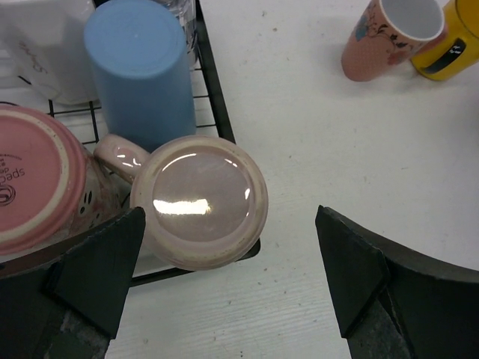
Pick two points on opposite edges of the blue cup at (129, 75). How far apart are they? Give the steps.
Physical size ≈ 6.4 cm
Edge pixels: (95, 85), (188, 60)
Apparent size = √((188 - 95)² + (85 - 60)²) = 96 px
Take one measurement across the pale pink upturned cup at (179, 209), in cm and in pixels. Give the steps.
Physical size ≈ 7.7 cm
Edge pixels: (179, 267), (181, 137)
Apparent size = √((181 - 179)² + (267 - 137)²) = 130 px
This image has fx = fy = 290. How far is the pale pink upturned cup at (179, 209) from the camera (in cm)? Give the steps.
Distance from the camera = focal length × physical size / apparent size = 290 × 7.7 / 130 = 17.2 cm
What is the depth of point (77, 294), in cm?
9.3
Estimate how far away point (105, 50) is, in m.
0.168
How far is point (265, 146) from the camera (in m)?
0.346
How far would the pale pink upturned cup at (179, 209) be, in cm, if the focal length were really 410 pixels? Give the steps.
Distance from the camera = focal length × physical size / apparent size = 410 × 7.7 / 130 = 24.3 cm
